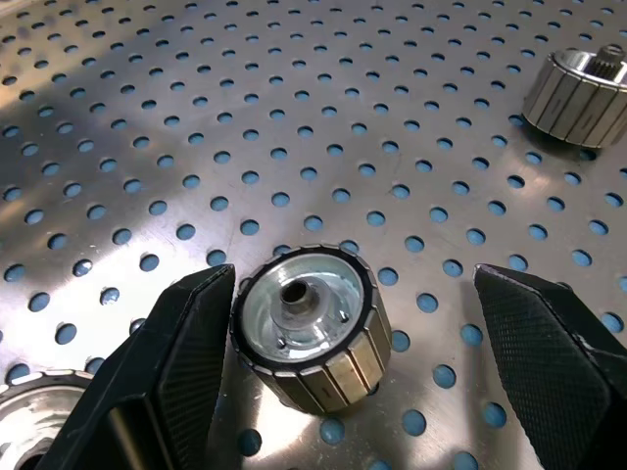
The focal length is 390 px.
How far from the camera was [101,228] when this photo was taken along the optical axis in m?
0.131

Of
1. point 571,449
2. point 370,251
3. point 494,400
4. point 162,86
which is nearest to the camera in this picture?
point 571,449

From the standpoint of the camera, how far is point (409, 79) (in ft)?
0.550

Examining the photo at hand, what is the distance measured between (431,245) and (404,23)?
127 mm

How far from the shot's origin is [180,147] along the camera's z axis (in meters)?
0.149

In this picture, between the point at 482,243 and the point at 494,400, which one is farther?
the point at 482,243

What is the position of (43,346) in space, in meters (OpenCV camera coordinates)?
(-0.076, 0.032, 0.109)

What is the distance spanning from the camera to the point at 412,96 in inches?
6.37

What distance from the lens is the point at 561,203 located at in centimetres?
13.4

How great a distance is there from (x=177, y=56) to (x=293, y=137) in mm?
78

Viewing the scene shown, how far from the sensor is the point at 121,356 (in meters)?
0.065

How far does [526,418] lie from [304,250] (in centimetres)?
6.1

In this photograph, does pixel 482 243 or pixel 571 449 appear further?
pixel 482 243

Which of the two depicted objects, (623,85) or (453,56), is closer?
(623,85)

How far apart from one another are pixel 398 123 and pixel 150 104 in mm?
105

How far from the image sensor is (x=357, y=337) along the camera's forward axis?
0.081 meters

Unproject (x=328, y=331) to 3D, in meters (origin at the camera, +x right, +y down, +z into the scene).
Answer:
(0.005, 0.021, 0.085)

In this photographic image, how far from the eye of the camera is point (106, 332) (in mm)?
112

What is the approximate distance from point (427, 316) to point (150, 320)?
0.076 m

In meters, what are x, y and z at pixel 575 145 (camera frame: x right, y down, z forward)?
(0.104, -0.035, 0.147)

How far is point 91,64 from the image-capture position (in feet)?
0.589

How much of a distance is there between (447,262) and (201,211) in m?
0.084

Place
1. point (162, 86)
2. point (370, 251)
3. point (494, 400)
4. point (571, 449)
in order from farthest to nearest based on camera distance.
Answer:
1. point (162, 86)
2. point (370, 251)
3. point (494, 400)
4. point (571, 449)
